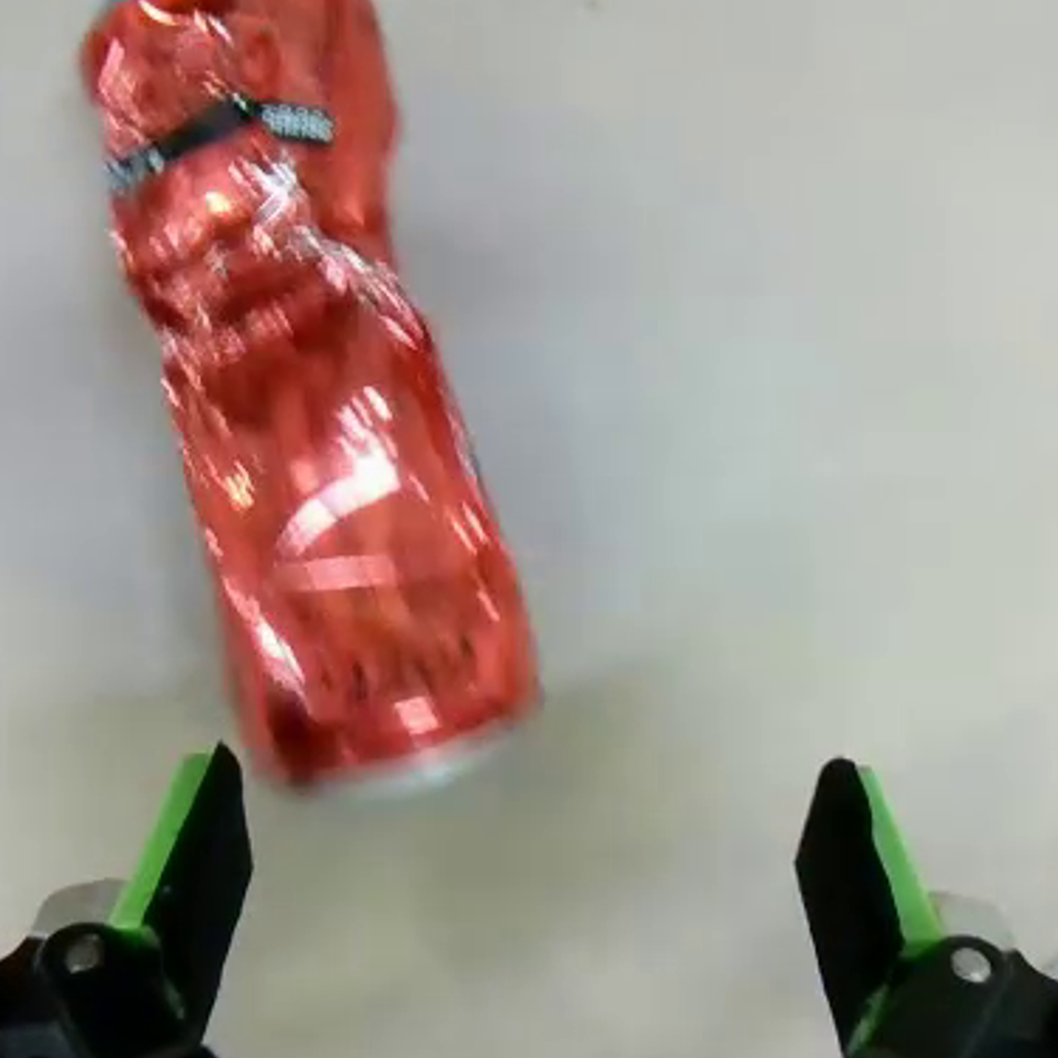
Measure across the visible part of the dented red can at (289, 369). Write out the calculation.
Actual size ≈ 4.1 cm
Endpoints: (168, 401), (430, 334)
Size in pixels = √((430 − 168)² + (401 − 334)²) = 270 px
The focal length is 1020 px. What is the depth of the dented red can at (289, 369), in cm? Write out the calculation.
Distance = focal length × actual size / size in pixels = 1020 × 4.1 / 270 = 15.5 cm
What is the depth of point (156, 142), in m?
0.144
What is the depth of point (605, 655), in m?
0.200
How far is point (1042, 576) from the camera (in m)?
0.214
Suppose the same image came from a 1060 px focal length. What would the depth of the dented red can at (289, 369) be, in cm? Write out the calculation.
Distance = focal length × actual size / size in pixels = 1060 × 4.1 / 270 = 16.1 cm
